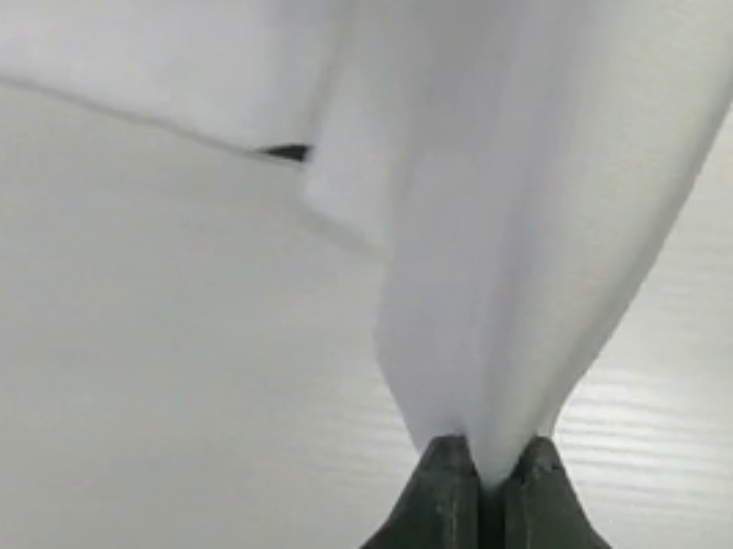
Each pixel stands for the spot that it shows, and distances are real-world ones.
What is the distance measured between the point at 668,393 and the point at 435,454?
0.181 m

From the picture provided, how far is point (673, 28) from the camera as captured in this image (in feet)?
0.541

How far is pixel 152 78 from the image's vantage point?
0.290 m

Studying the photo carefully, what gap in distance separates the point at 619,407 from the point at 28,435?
0.171 metres

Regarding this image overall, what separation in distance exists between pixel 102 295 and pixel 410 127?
98 millimetres

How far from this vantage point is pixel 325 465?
1.034ft

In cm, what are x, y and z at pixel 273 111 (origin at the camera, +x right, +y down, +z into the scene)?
(-2.4, -4.3, 28.9)

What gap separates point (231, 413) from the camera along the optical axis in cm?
31.3

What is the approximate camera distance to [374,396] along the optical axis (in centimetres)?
30.8

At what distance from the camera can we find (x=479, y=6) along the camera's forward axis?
26.4 cm

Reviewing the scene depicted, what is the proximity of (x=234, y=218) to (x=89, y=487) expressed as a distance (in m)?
0.094

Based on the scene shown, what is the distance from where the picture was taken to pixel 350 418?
1.019ft

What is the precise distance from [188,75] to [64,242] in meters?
0.058

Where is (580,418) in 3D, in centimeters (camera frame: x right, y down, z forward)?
(6.2, 4.2, 30.6)

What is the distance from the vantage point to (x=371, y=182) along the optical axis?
290 millimetres

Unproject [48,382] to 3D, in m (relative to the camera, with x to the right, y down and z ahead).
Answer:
(-0.090, 0.031, 0.315)

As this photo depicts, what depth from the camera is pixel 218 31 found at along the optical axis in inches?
11.22
